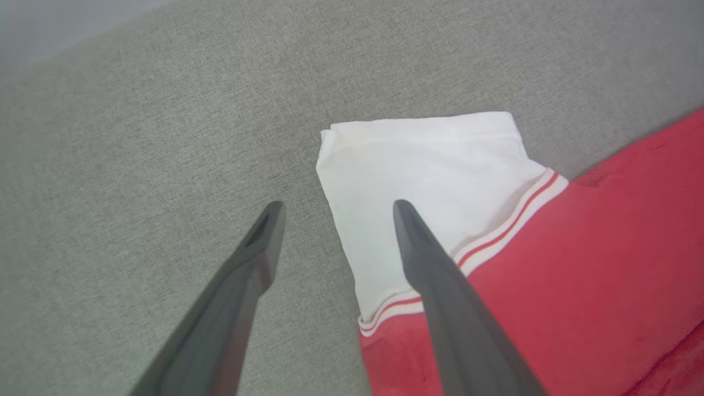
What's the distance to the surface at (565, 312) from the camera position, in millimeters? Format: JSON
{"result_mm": 193}
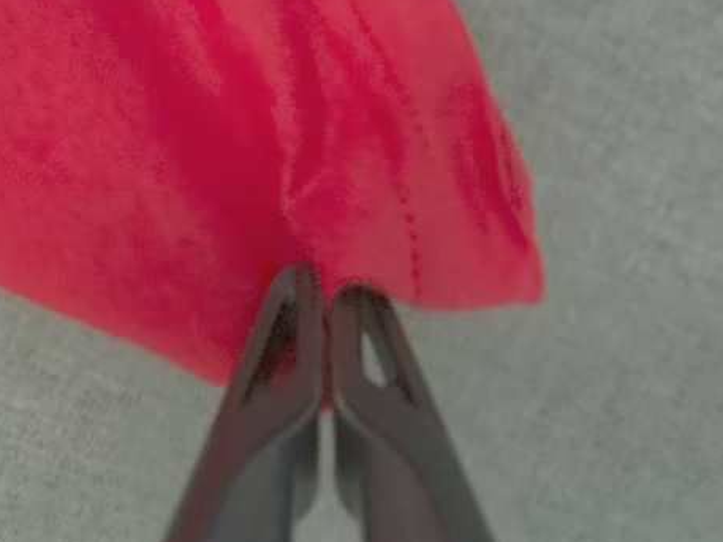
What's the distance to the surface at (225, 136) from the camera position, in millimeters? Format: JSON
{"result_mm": 129}
